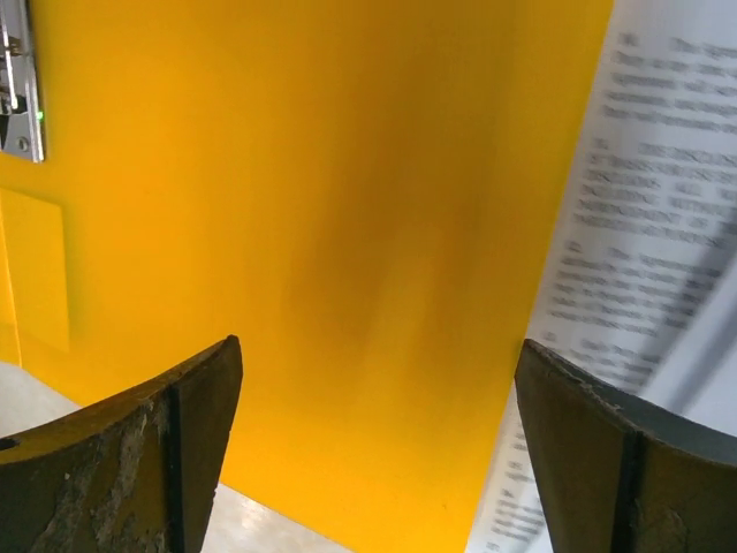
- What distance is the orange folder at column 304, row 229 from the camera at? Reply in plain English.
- Around 6.9 in.
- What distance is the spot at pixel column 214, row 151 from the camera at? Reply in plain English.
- Around 7.0 in.
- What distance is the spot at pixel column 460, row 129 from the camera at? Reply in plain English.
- Around 5.7 in.
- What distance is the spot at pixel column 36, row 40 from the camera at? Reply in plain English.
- Around 7.5 in.
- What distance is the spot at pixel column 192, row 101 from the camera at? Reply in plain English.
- Around 6.9 in.
